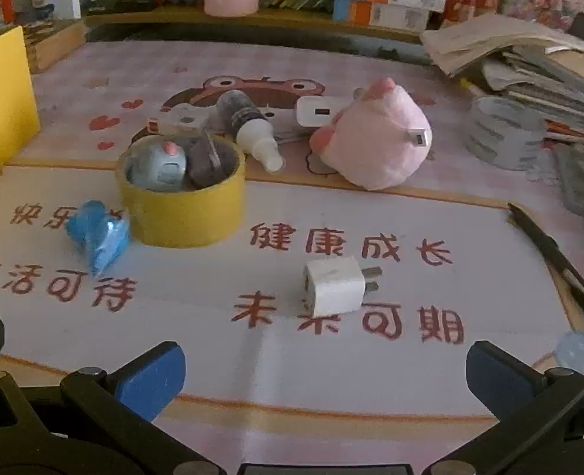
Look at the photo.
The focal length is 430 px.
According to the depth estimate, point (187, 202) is 25.8 centimetres from the camera.
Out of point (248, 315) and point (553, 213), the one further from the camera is point (553, 213).
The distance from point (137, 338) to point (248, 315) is 6.4 centimetres.
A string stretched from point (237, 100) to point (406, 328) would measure 24.9 centimetres.
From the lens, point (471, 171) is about 37.1 centimetres away.
